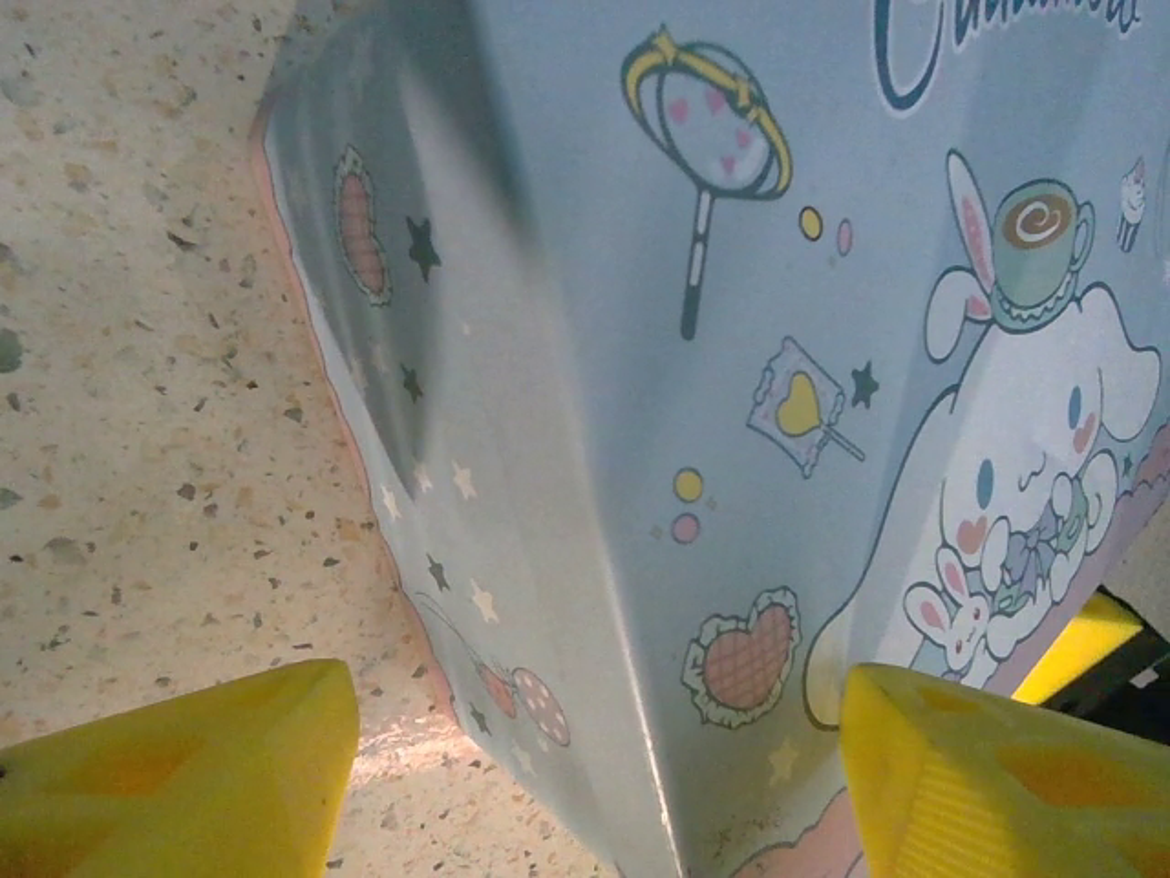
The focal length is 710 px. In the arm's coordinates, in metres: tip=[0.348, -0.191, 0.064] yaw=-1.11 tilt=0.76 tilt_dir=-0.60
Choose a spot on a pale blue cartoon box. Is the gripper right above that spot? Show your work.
Pale blue cartoon box: pixel (741, 324)
Spot straight below the gripper: (594, 699)
Gap right in the picture ~ -0.001 m
Gap up in the picture ~ 0.048 m
Picture right, in the arm's axes = (cos(yaw), sin(yaw)) = (cos(-1.11), sin(-1.11)) = (0.445, -0.896)
Picture up, in the arm's axes = (-sin(yaw), cos(yaw)) = (0.896, 0.445)
Move = gap right * picture right + gap up * picture up = -0.001 * (0.445, -0.896) + 0.048 * (0.896, 0.445) = (0.043, 0.022) m
Goal = tip + move = (0.348, -0.191) + (0.043, 0.022) = (0.391, -0.169) m
Distance to move = sqrt(0.043**2 + 0.022**2) = 0.048 m
Lined up (within 0.02 m)? 0.048 >= 0.02, so no
